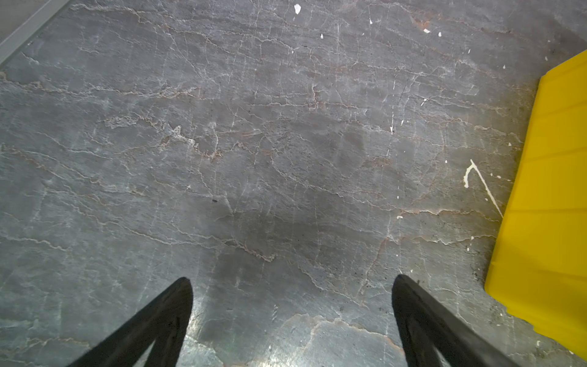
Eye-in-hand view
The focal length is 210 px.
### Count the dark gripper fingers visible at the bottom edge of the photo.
There are two dark gripper fingers.

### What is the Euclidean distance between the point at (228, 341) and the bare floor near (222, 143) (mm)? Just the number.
127

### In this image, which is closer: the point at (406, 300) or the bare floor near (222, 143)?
point at (406, 300)

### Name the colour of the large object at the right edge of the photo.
The object at the right edge is yellow.

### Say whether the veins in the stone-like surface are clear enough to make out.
Yes, the veins in the surface are clear enough to make out.

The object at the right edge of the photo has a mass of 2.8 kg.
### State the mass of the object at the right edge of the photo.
Its mass is 2.8 kg.

